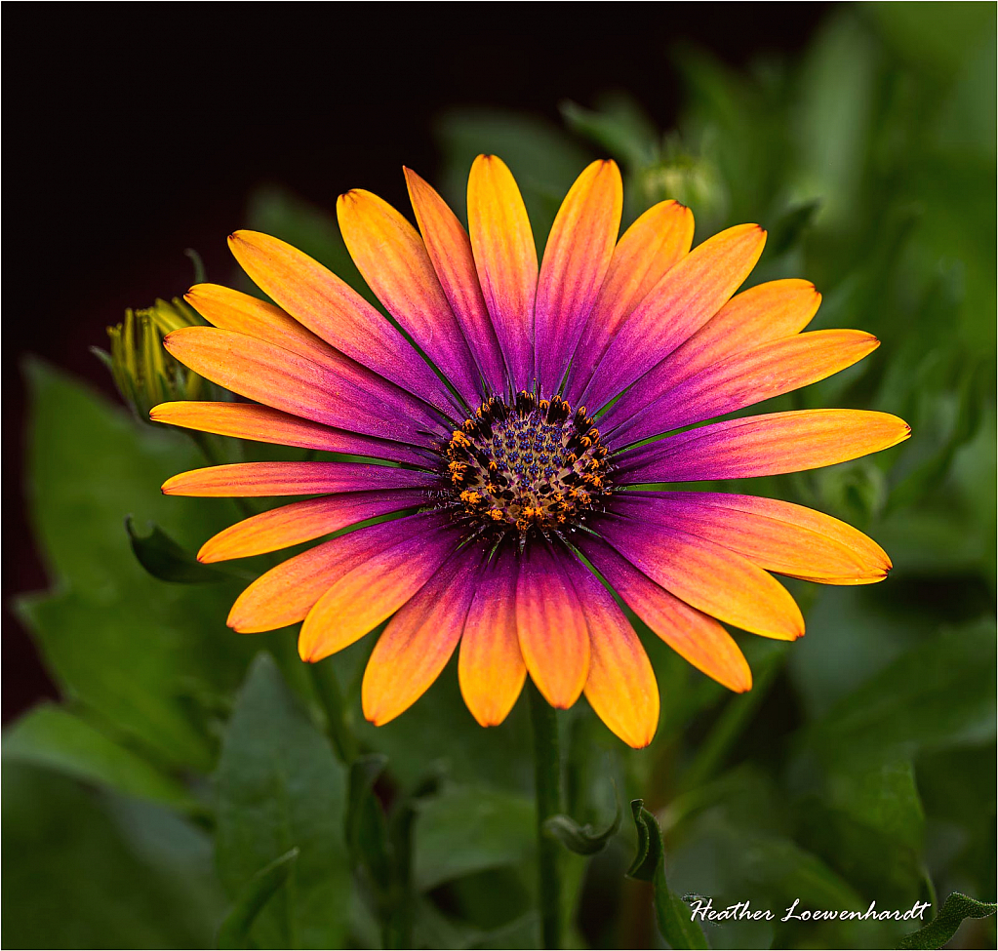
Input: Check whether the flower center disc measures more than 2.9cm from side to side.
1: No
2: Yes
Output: 1
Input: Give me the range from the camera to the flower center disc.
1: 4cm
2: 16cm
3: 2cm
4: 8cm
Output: 2
